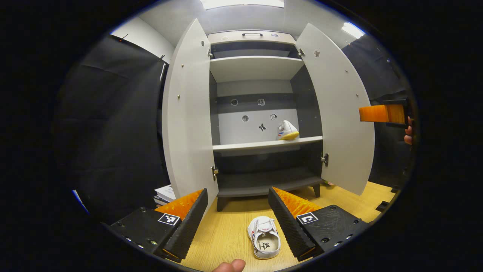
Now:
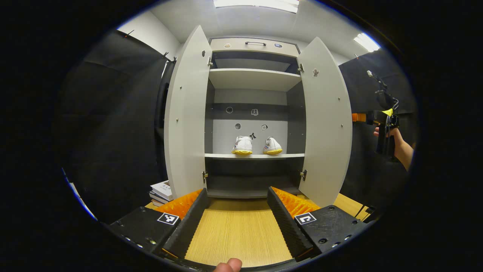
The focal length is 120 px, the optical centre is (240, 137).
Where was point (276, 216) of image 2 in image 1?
on the gripper
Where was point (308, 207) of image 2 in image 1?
on the gripper
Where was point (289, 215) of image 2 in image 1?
on the gripper
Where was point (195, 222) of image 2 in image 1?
on the gripper
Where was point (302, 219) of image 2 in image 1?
on the gripper
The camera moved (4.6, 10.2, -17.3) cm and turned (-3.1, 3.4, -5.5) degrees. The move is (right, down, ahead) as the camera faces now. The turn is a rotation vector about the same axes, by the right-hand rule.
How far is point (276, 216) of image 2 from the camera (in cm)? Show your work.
In image 1: it moves with the camera, so can't triangulate
Depth by eye ≈ 10.0 cm
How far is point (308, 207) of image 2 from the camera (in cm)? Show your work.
In image 1: it moves with the camera, so can't triangulate
Depth by eye ≈ 8.3 cm
